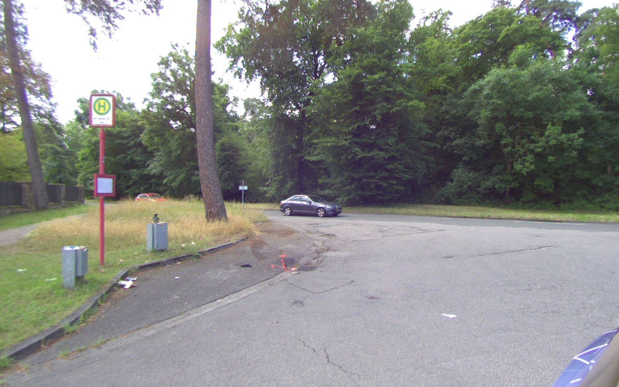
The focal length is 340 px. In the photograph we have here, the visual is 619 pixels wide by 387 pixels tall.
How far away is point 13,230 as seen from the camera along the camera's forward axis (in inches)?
504

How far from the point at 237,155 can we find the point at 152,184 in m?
16.1

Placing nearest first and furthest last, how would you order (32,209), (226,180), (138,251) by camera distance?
(138,251), (32,209), (226,180)

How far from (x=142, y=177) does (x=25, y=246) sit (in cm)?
4811

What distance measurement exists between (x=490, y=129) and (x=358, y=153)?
11013 mm

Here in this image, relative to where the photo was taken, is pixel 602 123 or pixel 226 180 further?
pixel 226 180

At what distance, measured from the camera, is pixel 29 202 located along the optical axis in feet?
70.9

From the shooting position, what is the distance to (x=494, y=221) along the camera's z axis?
1711 cm

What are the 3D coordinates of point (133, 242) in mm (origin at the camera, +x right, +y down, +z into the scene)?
(-4883, 1320, 9495)

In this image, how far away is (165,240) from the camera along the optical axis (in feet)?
31.7

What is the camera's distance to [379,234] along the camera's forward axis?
531 inches

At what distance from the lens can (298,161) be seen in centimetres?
3531

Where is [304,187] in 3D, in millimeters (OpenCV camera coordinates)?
(-526, -707, 40215)

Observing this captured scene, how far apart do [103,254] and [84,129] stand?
67523mm

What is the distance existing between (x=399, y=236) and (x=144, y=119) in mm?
39438

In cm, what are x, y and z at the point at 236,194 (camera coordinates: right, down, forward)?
(-991, 12, 4591)

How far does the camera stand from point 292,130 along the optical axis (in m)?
32.5

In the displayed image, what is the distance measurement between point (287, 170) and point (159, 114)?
21.1 metres

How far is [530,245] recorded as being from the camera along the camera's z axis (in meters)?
9.76

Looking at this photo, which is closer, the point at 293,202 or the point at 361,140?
the point at 293,202

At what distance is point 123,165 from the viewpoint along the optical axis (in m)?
51.6

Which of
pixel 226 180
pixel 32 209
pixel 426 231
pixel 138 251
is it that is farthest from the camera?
pixel 226 180

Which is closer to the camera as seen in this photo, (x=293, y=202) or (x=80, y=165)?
(x=293, y=202)
